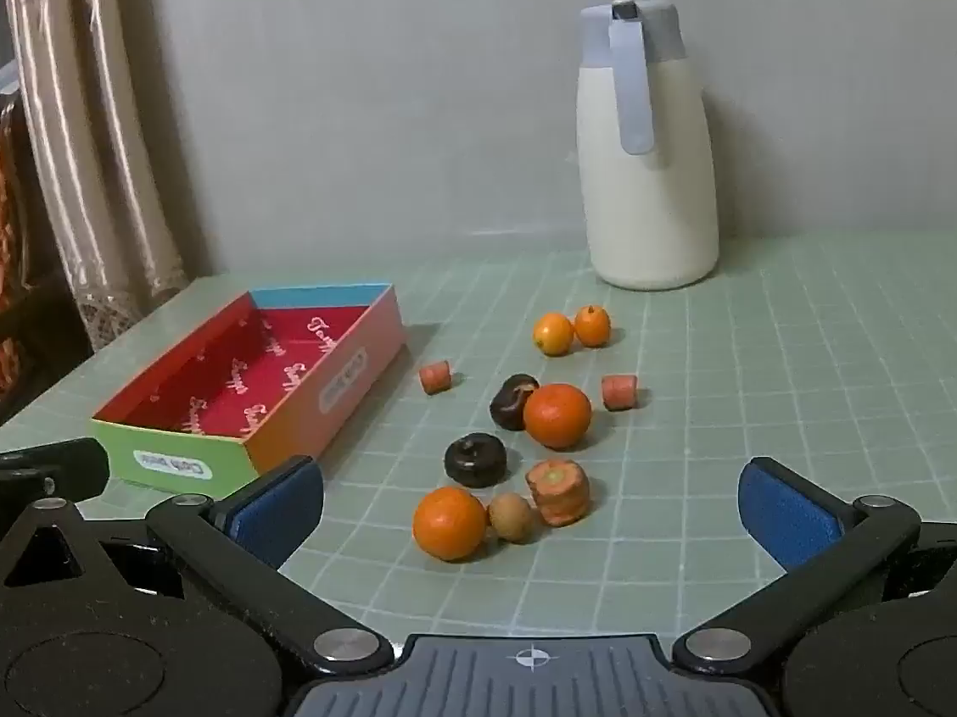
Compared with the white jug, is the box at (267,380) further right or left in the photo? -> left
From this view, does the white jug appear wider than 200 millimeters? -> no
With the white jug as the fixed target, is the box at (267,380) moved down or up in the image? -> up
